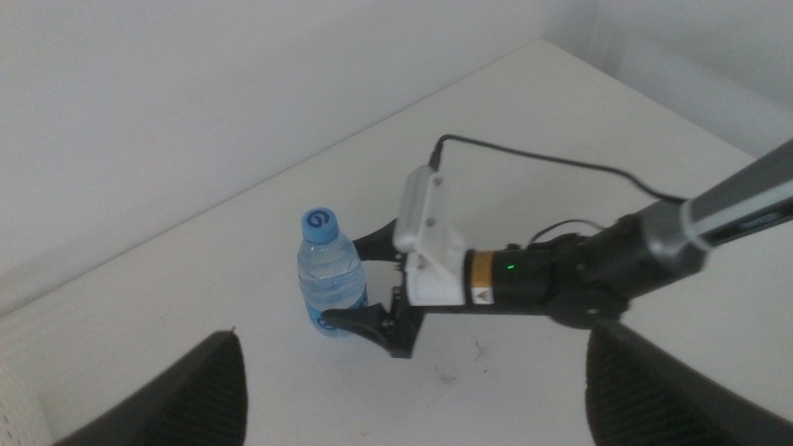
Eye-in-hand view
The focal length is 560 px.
1. What is the current distance between the fingertips and the bottle seen at (330, 276)?
a. 41 cm
b. 65 cm
a
